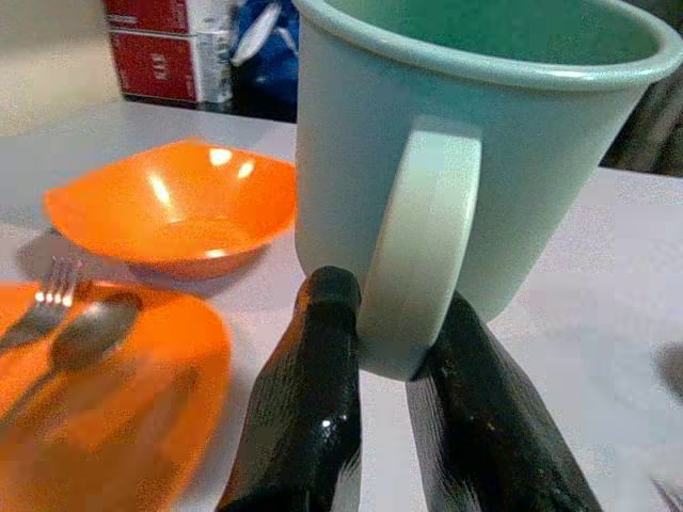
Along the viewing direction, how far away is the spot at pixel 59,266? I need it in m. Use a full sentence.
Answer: The distance from the camera to the spot at pixel 59,266 is 0.312m.
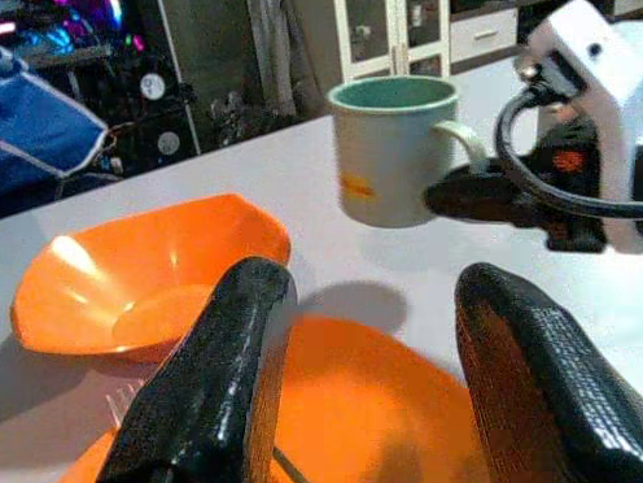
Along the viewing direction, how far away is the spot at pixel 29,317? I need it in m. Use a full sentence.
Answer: The distance from the camera to the spot at pixel 29,317 is 0.327m.
